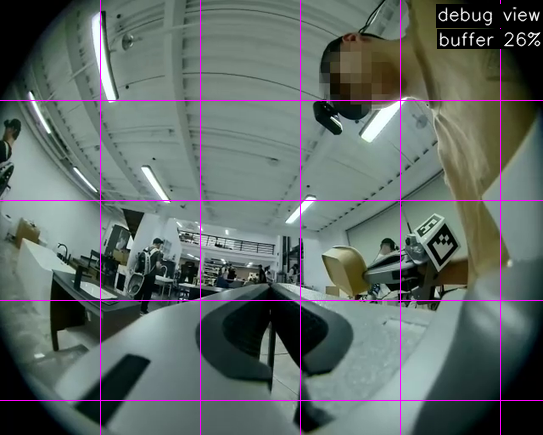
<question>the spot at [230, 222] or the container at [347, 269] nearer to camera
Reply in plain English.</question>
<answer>Out of the spot at [230, 222] and the container at [347, 269], closest to the camera is the container at [347, 269].</answer>
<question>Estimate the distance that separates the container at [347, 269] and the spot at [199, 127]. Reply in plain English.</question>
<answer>The actual distance between the container at [347, 269] and the spot at [199, 127] is close to 2.19 m.</answer>
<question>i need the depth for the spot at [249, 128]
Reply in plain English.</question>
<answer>Measured from the camera, the spot at [249, 128] is 1.52 m away.</answer>
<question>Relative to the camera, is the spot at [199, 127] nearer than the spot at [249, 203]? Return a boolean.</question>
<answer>true</answer>
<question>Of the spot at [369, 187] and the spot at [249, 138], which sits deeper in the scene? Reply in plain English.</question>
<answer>Seen from the camera, of the spot at [369, 187] and the spot at [249, 138] the further one is the spot at [369, 187].</answer>
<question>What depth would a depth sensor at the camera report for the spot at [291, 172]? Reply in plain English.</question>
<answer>The camera sees the spot at [291, 172] at a depth of 2.20 m.</answer>
